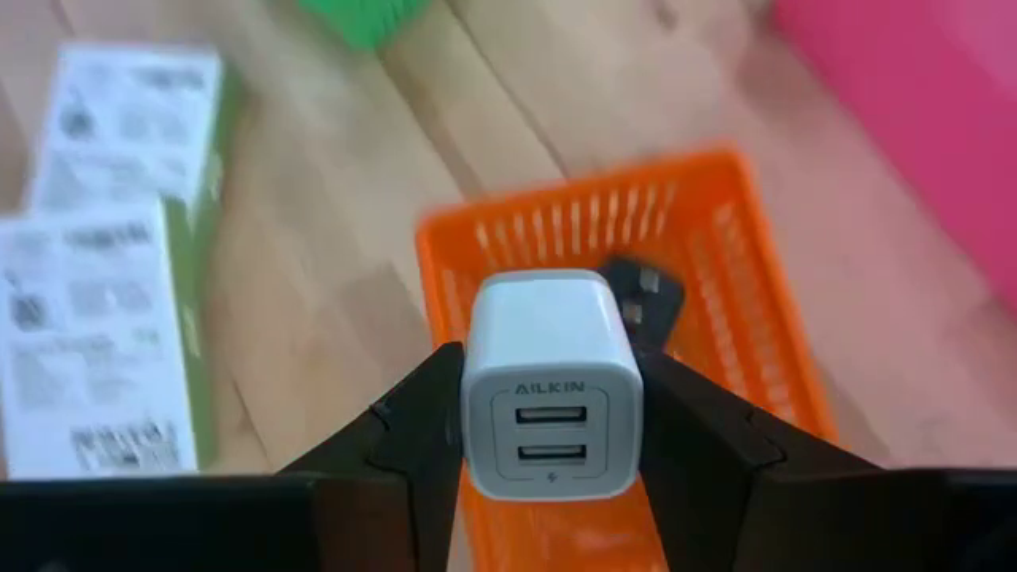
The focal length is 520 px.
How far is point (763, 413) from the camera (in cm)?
7.4
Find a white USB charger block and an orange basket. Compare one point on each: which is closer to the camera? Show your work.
White USB charger block: pixel (553, 383), depth ≈ 8.6 cm
Orange basket: pixel (747, 302), depth ≈ 17.3 cm
Compare the depths: 8.6 < 17.3
Answer: white USB charger block
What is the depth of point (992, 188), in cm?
17.7
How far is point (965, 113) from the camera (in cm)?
17.0
